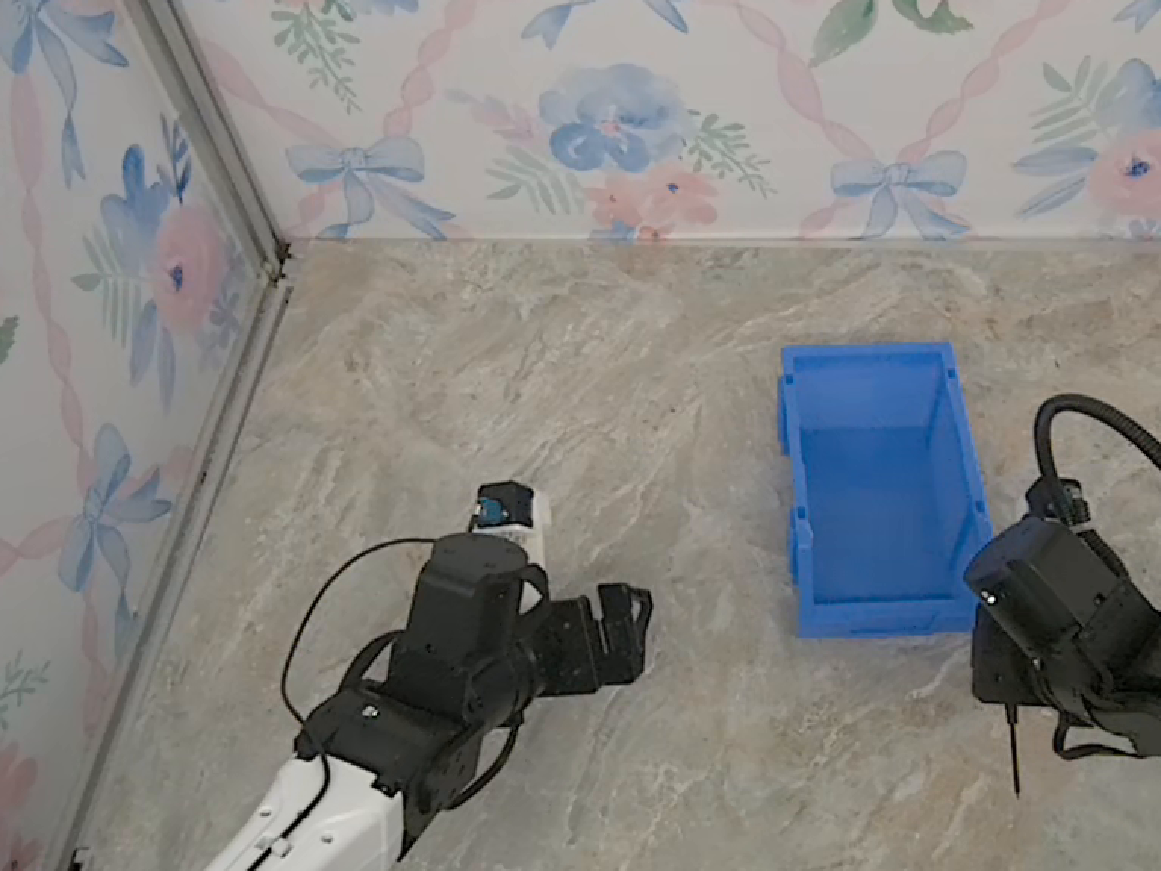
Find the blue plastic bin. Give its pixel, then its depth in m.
(886, 502), 1.047 m
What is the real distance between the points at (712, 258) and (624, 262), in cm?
9.4
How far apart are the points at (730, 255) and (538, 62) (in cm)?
28.4
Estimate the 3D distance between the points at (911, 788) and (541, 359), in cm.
53.7
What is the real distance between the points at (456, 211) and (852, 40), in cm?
47.2
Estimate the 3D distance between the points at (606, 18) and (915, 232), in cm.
41.5
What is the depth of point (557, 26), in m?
1.057
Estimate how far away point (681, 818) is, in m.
0.854
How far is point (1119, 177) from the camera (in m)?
1.197
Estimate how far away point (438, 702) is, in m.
0.646
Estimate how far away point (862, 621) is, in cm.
90.8
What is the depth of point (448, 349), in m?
1.143
